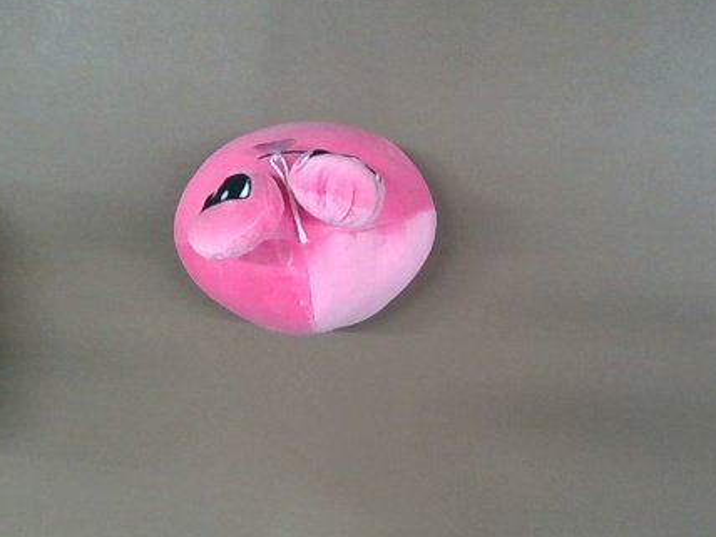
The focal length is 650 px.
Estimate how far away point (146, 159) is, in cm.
53.6
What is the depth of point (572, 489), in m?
0.61
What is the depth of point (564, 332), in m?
0.56
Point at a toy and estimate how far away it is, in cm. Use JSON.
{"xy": [306, 219], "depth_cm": 39.4}
